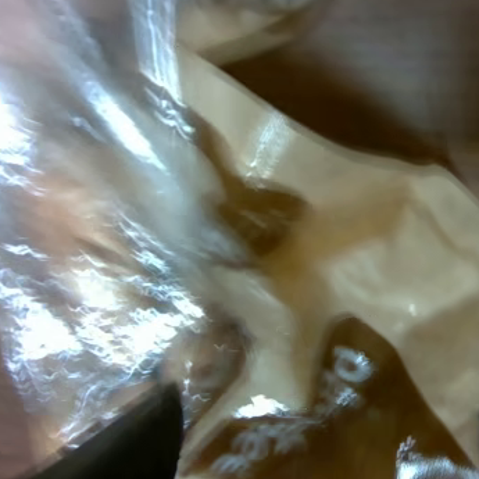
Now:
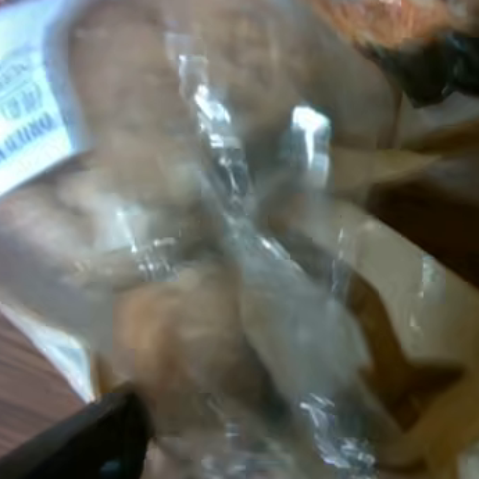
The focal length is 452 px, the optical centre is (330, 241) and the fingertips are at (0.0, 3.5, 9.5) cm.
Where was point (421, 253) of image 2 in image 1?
[269, 107]
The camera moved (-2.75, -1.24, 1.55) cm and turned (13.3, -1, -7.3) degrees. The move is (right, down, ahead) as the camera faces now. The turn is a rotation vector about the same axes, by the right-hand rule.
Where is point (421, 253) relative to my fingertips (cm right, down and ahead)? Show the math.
Same point in image 1: (269, 107)
Lens distortion: small
Corrected for the turn = (269, 107) rotated by (-13.3, 1, 7.3) degrees = (290, 210)
Disparity in x = 290 - 421 = -131 px
Pixels from centre = 290 - 330 = -40 px
Depth = (focal length * move right - pixels from centre * move ahead) / disparity = (452 * (-2.75) - (-40) * 1.55) / (-131) = (-1243 - (-62)) / (-131) = -1181 / (-131) = 9.0 cm
Right of the camera = (x - centre x) * depth / focal length = (421 - 330) * 9.0 / 452 = 1.8 cm
Down from the camera = (y - centre y) * depth / focal length = (253 - 241) * 9.0 / 452 = 0.2 cm
Offset = (right, down, depth) - fingertips = (1.8, 0.2, 9.0) - (0.0, 3.5, 9.5) = (1.8, -3.3, -0.5) cm
Between the fingers? no
